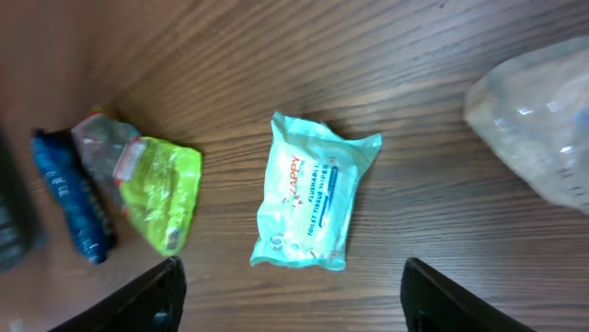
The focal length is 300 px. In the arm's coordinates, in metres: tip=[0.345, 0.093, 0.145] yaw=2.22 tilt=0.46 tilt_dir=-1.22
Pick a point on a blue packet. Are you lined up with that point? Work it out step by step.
Blue packet: pixel (319, 162)
Where the gripper would land: (379, 157)
Offset right in the image: about -0.033 m
Offset up in the image: about 0.003 m
Image right, in the arm's axes = (cos(yaw), sin(yaw)) = (cos(2.22), sin(2.22)) = (-0.605, 0.797)
Image up, in the arm's axes = (-sin(yaw), cos(yaw)) = (-0.797, -0.605)
Move = offset right * image right + offset up * image up = -0.033 * (-0.605, 0.797) + 0.003 * (-0.797, -0.605) = (0.018, -0.028) m
Goal = tip + move = (0.345, 0.093) + (0.018, -0.028) = (0.363, 0.065) m
Distance to move = sqrt(0.018^2 + (-0.028)^2) = 0.033 m
Lined up (within 0.02 m)? 0.033 >= 0.02, so no
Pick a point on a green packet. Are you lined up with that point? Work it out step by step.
Green packet: pixel (158, 165)
Where the gripper would land: (379, 157)
Offset right in the image: about -0.220 m
Offset up in the image: about -0.032 m
Image right, in the arm's axes = (cos(yaw), sin(yaw)) = (cos(2.22), sin(2.22)) = (-0.605, 0.797)
Image up, in the arm's axes = (-sin(yaw), cos(yaw)) = (-0.797, -0.605)
Move = offset right * image right + offset up * image up = -0.220 * (-0.605, 0.797) + (-0.032) * (-0.797, -0.605) = (0.159, -0.156) m
Goal = tip + move = (0.345, 0.093) + (0.159, -0.156) = (0.504, -0.063) m
Distance to move = sqrt(0.159^2 + (-0.156)^2) = 0.223 m
Lined up (within 0.02 m)? 0.223 >= 0.02, so no
